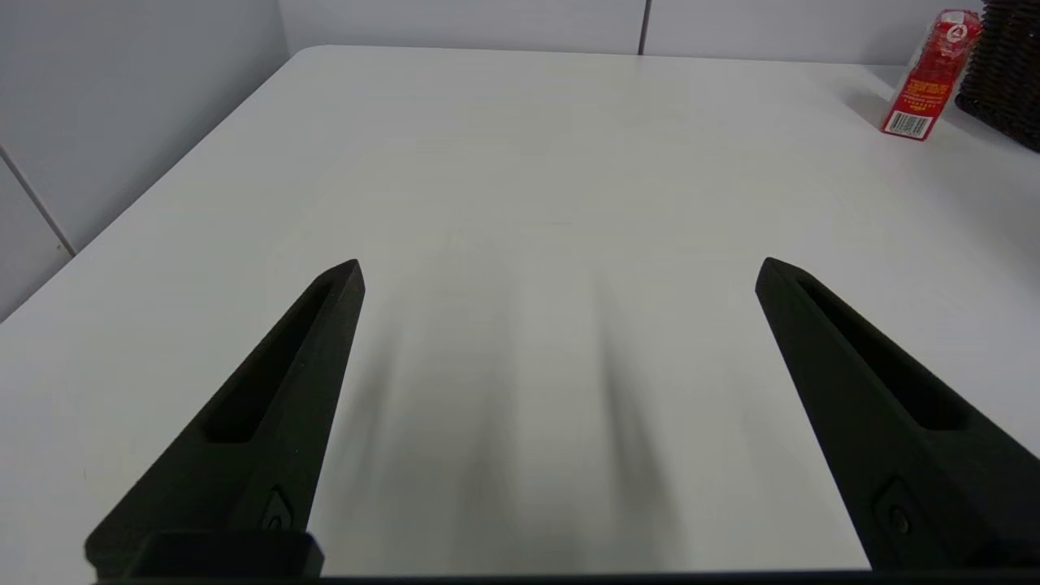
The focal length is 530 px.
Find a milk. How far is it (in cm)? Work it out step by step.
Location: (927, 76)
Edges: (914, 64), (955, 86)
Size in the image = √((955 − 914)² + (86 − 64)²) = 47 px
Actual size ≈ 3.4 cm
Depth = focal length × actual size / size in the image = 530 × 3.4 / 47 = 38.3 cm
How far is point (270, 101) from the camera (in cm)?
46.0
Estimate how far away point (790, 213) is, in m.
0.346
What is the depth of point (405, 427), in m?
0.214
